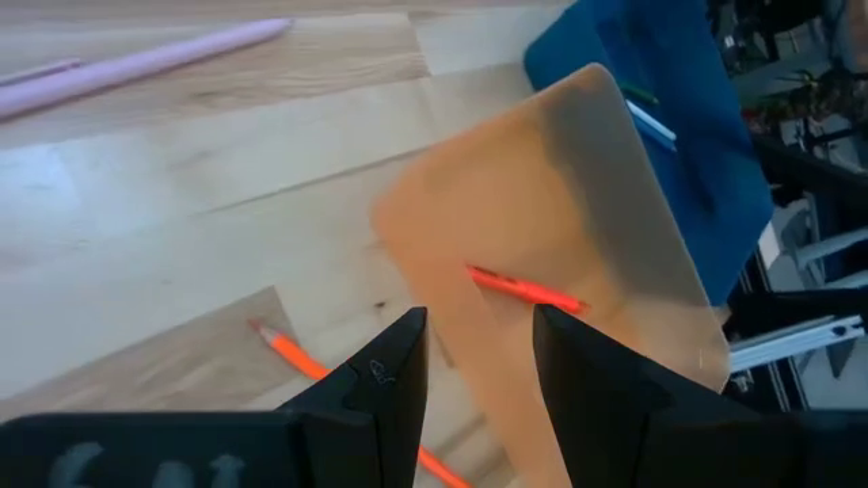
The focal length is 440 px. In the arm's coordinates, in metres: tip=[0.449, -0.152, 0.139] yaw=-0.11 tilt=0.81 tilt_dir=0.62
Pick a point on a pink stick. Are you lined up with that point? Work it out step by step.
Pink stick: at (46, 90)
Where the gripper would land if lowered vertically: (288, 322)
Offset right in the image ~ -0.100 m
Offset up in the image ~ 0.092 m
Image right, in the arm's axes = (cos(yaw), sin(yaw)) = (cos(-0.11), sin(-0.11)) = (0.994, -0.110)
Image up, in the arm's axes = (-sin(yaw), cos(yaw)) = (0.110, 0.994)
Move = offset right * image right + offset up * image up = -0.100 * (0.994, -0.110) + 0.092 * (0.110, 0.994) = (-0.089, 0.102) m
New position = tip + move = (0.449, -0.152) + (-0.089, 0.102) = (0.360, -0.050) m
Length of the move = sqrt((-0.089)**2 + 0.102**2) = 0.135 m
Lined up (within 0.02 m)? 0.135 >= 0.02, so no
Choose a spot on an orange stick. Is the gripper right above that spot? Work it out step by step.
Orange stick: at (278, 340)
Where the gripper would land if lowered vertically: (288, 322)
Offset right in the image ~ -0.004 m
Offset up in the image ~ -0.009 m
Image right, in the arm's axes = (cos(yaw), sin(yaw)) = (cos(-0.11), sin(-0.11)) = (0.994, -0.110)
Image up, in the arm's axes = (-sin(yaw), cos(yaw)) = (0.110, 0.994)
Move = offset right * image right + offset up * image up = -0.004 * (0.994, -0.110) + (-0.009) * (0.110, 0.994) = (-0.005, -0.009) m
New position = tip + move = (0.449, -0.152) + (-0.005, -0.009) = (0.444, -0.161) m
Length of the move = sqrt((-0.005)**2 + (-0.009)**2) = 0.010 m
Lined up (within 0.02 m)? 0.010 < 0.02, so yes
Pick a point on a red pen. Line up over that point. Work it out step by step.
Red pen: at (532, 292)
Where the gripper would land if lowered vertically: (288, 322)
Offset right in the image ~ 0.164 m
Offset up in the image ~ 0.019 m
Image right, in the arm's axes = (cos(yaw), sin(yaw)) = (cos(-0.11), sin(-0.11)) = (0.994, -0.110)
Image up, in the arm's axes = (-sin(yaw), cos(yaw)) = (0.110, 0.994)
Move = offset right * image right + offset up * image up = 0.164 * (0.994, -0.110) + 0.019 * (0.110, 0.994) = (0.165, 0.001) m
New position = tip + move = (0.449, -0.152) + (0.165, 0.001) = (0.614, -0.151) m
Length of the move = sqrt(0.165**2 + 0.001**2) = 0.165 m
Lined up before moving (within 0.02 m)? 0.165 >= 0.02, so no
